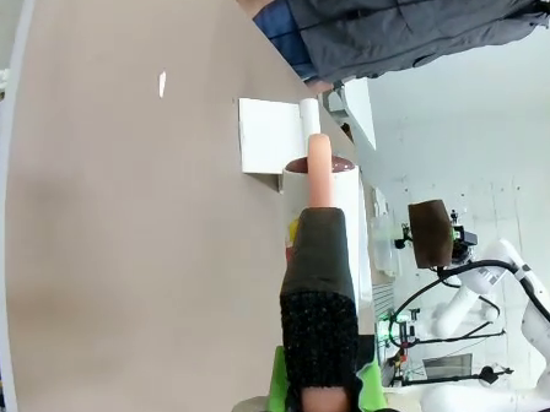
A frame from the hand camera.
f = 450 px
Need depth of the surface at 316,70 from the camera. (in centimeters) Approximately 97.1 cm.
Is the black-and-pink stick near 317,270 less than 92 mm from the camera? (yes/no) No
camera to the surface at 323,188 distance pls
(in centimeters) It's roughly 18.0 cm from the lens.
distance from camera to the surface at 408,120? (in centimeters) Approximately 396.6 cm.
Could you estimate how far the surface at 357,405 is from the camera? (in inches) The surface at 357,405 sits about 4.3 in away.
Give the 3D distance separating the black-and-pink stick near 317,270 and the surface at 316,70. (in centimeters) Somewhere around 91.6 cm.
